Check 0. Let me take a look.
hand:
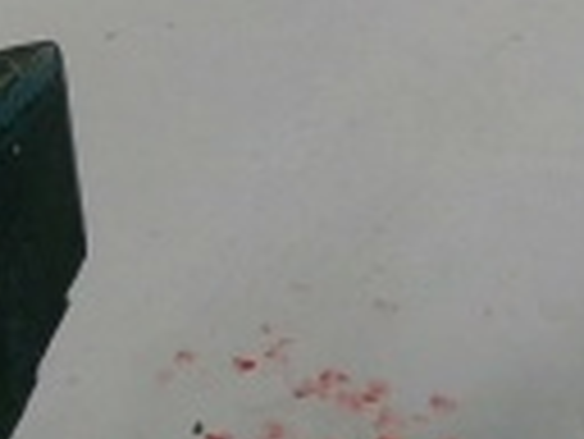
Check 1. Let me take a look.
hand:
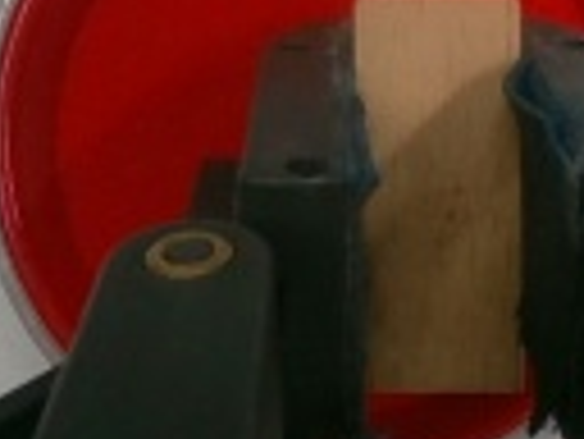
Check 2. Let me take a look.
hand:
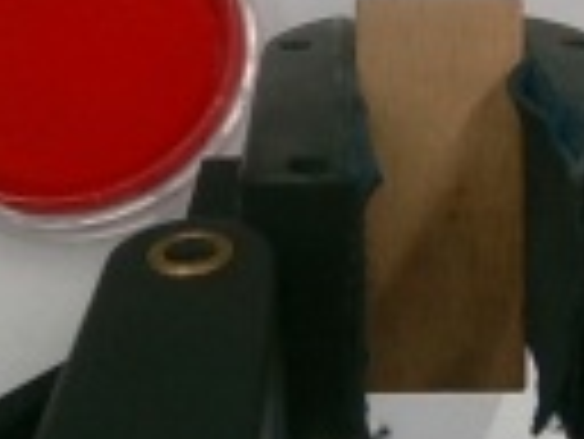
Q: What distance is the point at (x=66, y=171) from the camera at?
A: 0.208 metres
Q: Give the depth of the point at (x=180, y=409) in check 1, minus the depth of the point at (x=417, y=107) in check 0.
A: -0.143 metres
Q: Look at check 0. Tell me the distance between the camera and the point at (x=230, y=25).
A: 0.232 metres
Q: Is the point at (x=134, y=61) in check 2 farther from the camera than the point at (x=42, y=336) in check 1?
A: yes
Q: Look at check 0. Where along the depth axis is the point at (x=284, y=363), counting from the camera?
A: 0.178 metres
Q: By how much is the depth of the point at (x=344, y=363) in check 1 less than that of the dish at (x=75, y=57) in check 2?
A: 0.134 metres
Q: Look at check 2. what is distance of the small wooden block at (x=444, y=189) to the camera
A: 0.098 metres
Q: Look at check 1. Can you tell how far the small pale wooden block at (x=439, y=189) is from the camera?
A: 0.095 metres
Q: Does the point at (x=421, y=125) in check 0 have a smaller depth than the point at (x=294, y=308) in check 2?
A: no
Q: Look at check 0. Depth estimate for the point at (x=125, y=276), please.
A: 0.198 metres
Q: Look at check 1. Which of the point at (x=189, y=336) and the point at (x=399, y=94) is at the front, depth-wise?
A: the point at (x=189, y=336)
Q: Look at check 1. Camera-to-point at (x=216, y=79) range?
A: 0.111 metres
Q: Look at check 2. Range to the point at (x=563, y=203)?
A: 0.085 metres
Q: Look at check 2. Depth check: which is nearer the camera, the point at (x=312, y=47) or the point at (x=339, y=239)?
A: the point at (x=339, y=239)
